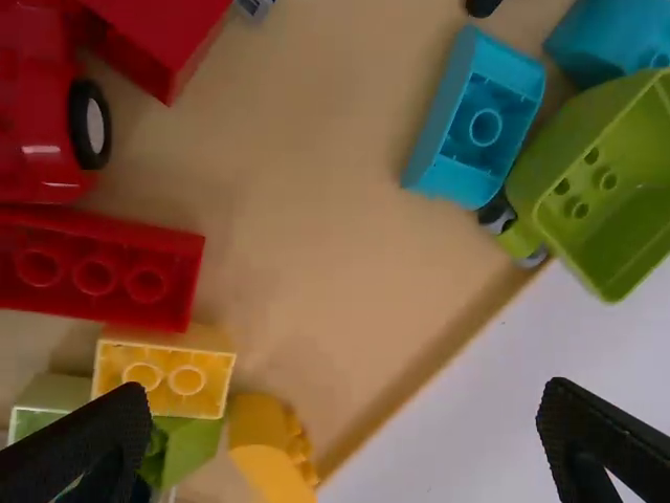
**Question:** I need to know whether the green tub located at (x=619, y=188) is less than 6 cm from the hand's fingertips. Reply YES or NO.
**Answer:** NO

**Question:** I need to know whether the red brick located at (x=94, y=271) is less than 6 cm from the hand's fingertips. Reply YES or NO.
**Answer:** NO

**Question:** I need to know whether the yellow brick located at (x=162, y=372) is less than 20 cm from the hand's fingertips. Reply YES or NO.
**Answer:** YES

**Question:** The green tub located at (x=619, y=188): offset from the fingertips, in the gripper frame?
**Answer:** 11.4 cm to the right, 2.4 cm up and 9.4 cm forward

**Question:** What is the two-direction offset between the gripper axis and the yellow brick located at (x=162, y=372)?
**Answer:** 7.1 cm to the left and 3.8 cm down

